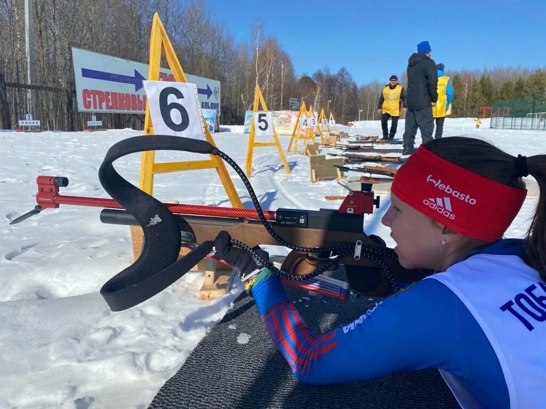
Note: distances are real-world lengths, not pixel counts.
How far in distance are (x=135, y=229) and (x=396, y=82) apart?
398 inches

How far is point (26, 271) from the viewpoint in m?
2.19

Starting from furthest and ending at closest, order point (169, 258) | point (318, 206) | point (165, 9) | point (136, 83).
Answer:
1. point (165, 9)
2. point (136, 83)
3. point (318, 206)
4. point (169, 258)

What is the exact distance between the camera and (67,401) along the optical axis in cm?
124

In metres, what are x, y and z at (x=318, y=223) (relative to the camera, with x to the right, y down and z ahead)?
(0.19, 0.08, 1.59)

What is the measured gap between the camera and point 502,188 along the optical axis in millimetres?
909

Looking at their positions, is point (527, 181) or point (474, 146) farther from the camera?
point (527, 181)

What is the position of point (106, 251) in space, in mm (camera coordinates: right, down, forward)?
(-1141, 324, 2590)

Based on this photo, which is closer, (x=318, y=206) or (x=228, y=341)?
(x=228, y=341)

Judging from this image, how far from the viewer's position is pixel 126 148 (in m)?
1.31

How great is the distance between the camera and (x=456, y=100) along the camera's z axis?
50.3 metres

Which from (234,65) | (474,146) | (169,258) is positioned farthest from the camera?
(234,65)

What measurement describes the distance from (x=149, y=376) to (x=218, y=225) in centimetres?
65

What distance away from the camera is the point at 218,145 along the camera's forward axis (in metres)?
11.6

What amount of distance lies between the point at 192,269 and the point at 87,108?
43.6ft

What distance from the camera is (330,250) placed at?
1528 millimetres

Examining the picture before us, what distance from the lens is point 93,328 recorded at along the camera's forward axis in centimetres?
167

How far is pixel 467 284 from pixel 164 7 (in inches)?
1165

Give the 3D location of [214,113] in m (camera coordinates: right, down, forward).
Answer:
(-2.75, -4.25, 17.61)

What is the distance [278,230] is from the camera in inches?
64.5

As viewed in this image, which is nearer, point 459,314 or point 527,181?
point 459,314

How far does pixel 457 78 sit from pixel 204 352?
58.0m

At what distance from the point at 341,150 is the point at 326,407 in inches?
382
